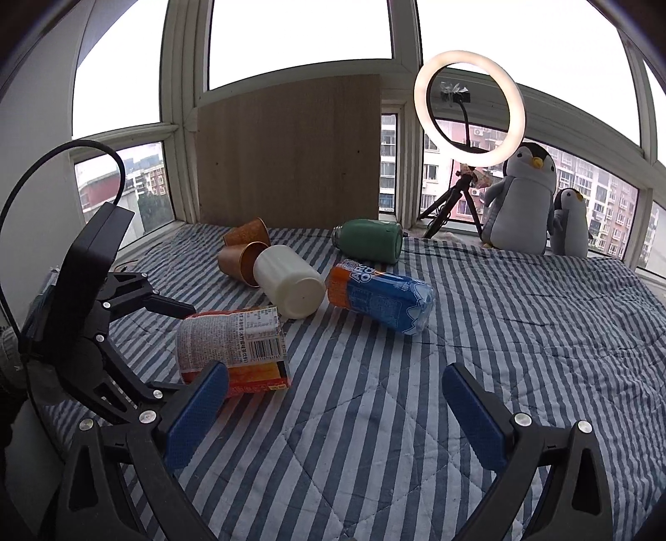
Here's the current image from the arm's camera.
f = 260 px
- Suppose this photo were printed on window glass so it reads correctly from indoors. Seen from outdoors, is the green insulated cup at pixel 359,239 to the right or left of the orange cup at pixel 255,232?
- left
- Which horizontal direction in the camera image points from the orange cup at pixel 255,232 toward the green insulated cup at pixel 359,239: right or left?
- right
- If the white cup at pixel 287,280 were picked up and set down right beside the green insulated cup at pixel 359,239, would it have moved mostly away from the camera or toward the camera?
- away from the camera
